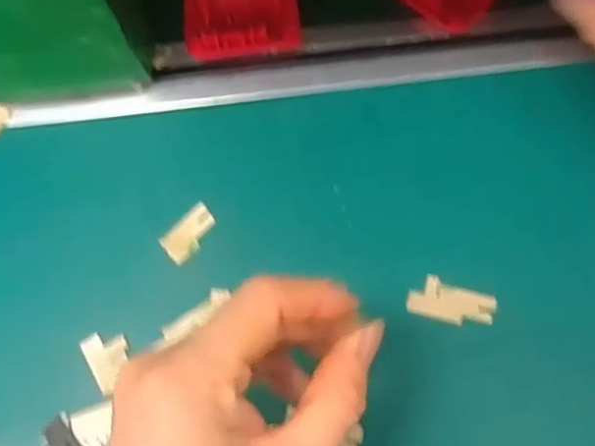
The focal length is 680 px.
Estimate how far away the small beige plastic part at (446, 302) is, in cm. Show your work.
Edges: (409, 292), (494, 316)
Real size ~ 4.2 cm
Apparent size = sqrt((494 - 409)**2 + (316 - 292)**2) = 88 px
Depth = focal length * real size / apparent size = 680 * 4.2 / 88 = 32.5 cm
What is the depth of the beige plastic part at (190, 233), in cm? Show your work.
Edges: (210, 212), (167, 255)
Real size ~ 3.0 cm
Apparent size = sqrt((210 - 167)**2 + (255 - 212)**2) = 61 px
Depth = focal length * real size / apparent size = 680 * 3.0 / 61 = 33.4 cm
